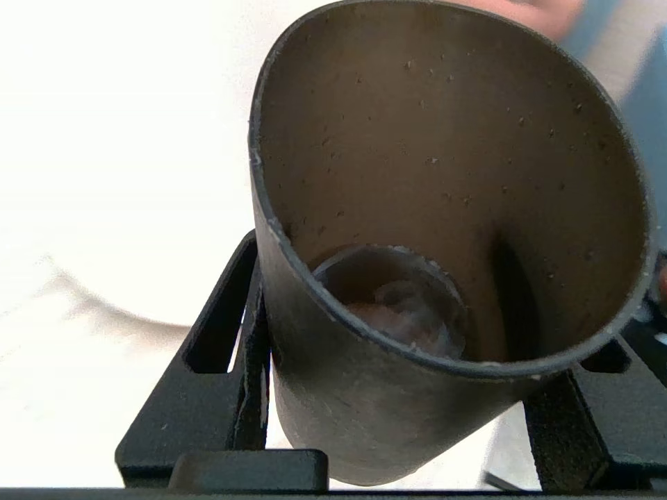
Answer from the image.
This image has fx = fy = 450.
Find the distance between pixel <27, 419> and the camera.
(A) 0.10 meters
(B) 0.25 meters
(C) 0.15 meters

(B) 0.25 meters

Guess how far pixel <98, 354> is from the lens.
(A) 0.68 meters
(B) 0.44 meters
(C) 0.28 meters

(C) 0.28 meters

Is the cup seen at <455, 194> at less than 0.081 meters from the camera?
(A) No
(B) Yes

(A) No

Depth of pixel <14, 448> from the viewer?
(A) 0.06 meters
(B) 0.24 meters
(C) 0.11 meters

(B) 0.24 meters

Taking depth into account, what's the distance between the cup seen at <455, 194> and pixel <535, 284>? Roughly is fine.

0.03 meters

